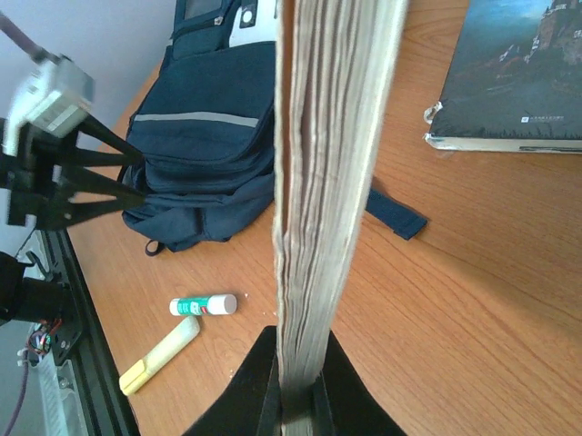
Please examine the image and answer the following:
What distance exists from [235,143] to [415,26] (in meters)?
0.221

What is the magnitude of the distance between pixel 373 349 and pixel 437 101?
0.220 m

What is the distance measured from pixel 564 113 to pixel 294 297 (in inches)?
10.50

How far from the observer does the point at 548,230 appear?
23.2 centimetres

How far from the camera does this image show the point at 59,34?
639 millimetres

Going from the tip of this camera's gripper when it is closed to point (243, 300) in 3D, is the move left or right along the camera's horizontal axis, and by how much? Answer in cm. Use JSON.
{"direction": "left", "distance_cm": 4.9}

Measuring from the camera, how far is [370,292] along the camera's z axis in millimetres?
286

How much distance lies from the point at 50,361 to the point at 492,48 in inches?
26.26

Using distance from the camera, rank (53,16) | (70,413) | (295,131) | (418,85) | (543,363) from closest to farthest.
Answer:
(295,131), (543,363), (418,85), (70,413), (53,16)

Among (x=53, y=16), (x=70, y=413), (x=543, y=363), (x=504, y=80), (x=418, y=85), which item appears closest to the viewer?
(x=543, y=363)

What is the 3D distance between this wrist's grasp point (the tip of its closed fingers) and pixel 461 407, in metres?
0.188

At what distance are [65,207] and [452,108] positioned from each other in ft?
1.070

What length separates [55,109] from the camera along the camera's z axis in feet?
0.797

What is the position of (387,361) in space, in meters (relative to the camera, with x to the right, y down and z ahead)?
(0.070, 0.105, 0.259)

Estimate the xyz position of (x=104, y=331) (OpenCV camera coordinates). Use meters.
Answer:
(-0.250, 0.153, 0.472)

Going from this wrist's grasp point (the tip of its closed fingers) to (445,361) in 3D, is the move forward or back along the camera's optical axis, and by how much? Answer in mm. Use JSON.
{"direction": "forward", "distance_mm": 143}

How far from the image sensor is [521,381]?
0.694 ft

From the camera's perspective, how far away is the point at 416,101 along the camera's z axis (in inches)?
12.95

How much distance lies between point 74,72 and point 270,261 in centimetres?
22.5

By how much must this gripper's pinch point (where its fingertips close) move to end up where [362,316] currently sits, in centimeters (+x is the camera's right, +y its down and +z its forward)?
(5.5, 4.5, 18.7)

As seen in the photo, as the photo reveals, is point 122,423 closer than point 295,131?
No

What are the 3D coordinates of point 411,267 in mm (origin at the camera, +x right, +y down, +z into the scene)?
(93, 39, 275)

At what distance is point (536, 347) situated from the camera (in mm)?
214

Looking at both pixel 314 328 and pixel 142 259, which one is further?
pixel 142 259

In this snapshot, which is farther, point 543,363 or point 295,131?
point 543,363

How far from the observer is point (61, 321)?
0.528m

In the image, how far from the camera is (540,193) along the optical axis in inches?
9.57
